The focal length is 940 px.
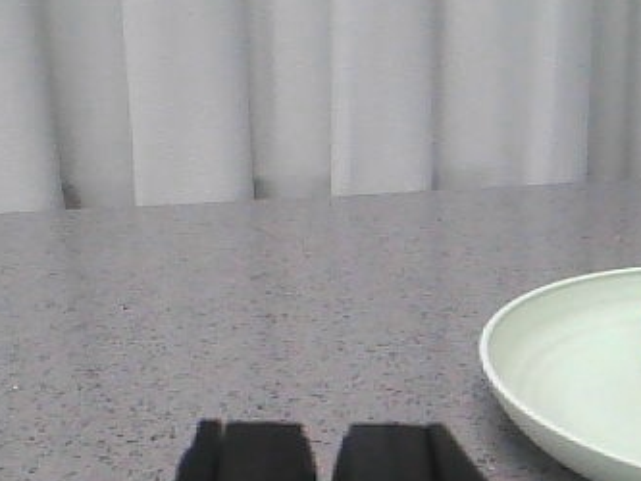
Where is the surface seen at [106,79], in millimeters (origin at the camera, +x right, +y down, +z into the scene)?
(-156, -117, 697)

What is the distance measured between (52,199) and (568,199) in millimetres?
382

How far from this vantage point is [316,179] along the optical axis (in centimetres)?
71.4

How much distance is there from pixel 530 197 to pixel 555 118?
6.6 cm

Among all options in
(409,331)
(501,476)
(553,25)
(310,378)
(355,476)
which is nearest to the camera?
(355,476)

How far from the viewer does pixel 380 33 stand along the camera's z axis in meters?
0.678

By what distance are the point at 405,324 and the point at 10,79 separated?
38.8 cm

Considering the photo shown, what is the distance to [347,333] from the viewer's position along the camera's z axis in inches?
17.60

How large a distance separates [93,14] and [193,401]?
0.393m

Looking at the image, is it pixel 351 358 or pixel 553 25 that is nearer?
pixel 351 358

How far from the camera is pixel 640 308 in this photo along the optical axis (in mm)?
420

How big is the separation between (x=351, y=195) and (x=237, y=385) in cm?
33.6

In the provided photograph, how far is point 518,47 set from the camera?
69.3 cm

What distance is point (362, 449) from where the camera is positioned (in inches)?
4.31

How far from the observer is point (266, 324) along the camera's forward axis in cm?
46.4

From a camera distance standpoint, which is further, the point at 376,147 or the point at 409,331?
the point at 376,147

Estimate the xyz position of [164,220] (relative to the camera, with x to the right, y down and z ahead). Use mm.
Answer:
(-112, -14, 679)

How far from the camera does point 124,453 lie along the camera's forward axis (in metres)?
0.344

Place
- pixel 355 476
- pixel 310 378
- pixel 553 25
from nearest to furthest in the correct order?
pixel 355 476 < pixel 310 378 < pixel 553 25

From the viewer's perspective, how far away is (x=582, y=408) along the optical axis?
13.68 inches

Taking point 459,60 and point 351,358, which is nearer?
point 351,358

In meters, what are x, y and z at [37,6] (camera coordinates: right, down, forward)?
(-0.203, -0.167, 0.688)

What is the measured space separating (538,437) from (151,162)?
1.505ft
